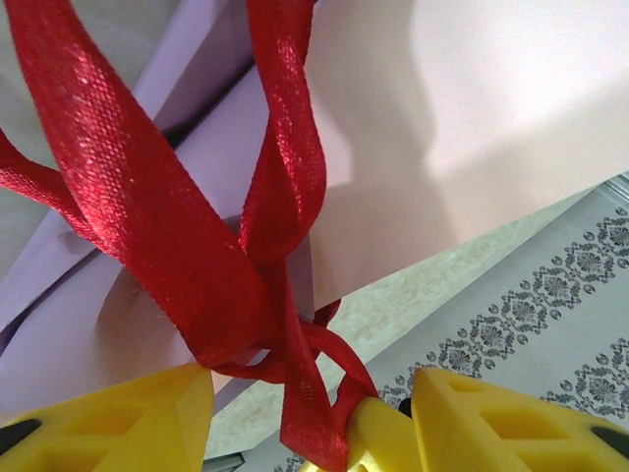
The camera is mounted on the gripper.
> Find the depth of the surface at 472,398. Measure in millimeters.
73
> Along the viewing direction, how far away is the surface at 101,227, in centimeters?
6.4
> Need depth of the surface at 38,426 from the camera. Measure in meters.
0.063
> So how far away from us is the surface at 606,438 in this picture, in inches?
2.4
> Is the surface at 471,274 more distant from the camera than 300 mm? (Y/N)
Y.
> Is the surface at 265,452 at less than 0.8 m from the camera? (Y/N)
Y.
